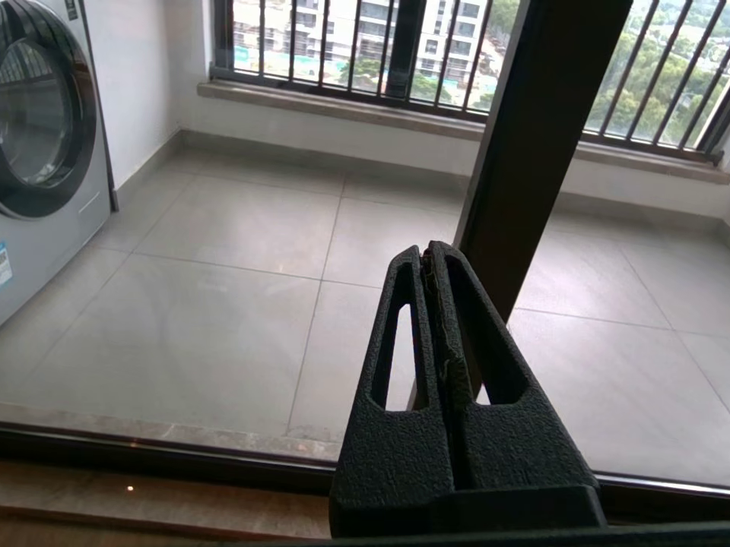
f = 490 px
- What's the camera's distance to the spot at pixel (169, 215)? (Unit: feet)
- Around 5.4 feet
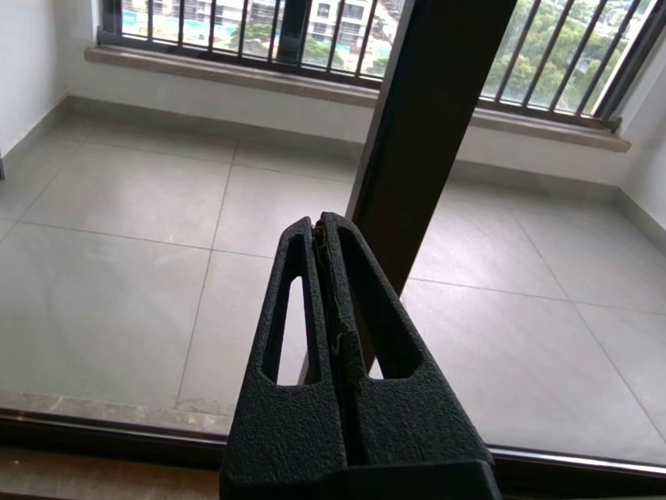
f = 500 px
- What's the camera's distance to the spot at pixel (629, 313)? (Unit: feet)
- Around 5.8 feet
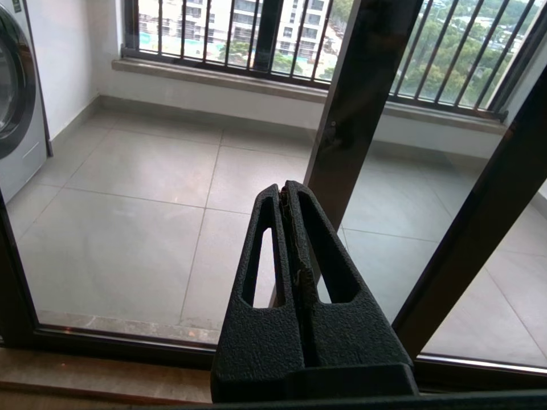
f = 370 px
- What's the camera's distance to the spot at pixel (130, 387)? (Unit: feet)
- Around 2.9 feet
